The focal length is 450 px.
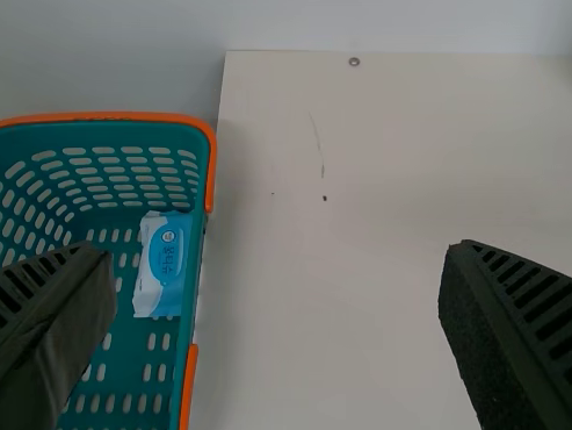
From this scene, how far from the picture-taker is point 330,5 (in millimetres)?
540

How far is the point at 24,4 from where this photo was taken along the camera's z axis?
21.95 inches

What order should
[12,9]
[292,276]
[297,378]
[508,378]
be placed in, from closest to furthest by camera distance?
[508,378] < [297,378] < [292,276] < [12,9]

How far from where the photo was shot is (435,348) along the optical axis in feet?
1.397

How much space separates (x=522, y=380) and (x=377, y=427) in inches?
14.54

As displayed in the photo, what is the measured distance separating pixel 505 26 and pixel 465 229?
0.278m

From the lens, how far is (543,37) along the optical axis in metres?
0.564

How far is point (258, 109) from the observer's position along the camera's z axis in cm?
56.3

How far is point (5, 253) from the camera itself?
51.7 cm

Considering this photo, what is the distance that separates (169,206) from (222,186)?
14.9 centimetres

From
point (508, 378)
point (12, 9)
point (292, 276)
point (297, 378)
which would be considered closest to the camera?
point (508, 378)

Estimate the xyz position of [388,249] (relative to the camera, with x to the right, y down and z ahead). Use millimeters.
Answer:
(108, 36, 473)

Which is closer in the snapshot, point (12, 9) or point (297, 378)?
point (297, 378)

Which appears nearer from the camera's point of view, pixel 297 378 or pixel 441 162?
pixel 297 378

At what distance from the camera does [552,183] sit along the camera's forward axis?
494 millimetres

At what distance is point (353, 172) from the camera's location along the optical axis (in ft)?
1.692

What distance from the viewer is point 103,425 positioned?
0.526m

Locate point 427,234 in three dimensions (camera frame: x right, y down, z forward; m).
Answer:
(0.152, 0.020, 0.477)

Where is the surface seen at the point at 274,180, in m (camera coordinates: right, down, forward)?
(-0.013, -0.039, 0.517)

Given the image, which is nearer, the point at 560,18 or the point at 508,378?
the point at 508,378

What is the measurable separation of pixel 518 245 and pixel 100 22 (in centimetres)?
56.3

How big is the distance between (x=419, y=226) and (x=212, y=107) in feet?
1.241

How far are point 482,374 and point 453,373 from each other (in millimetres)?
367
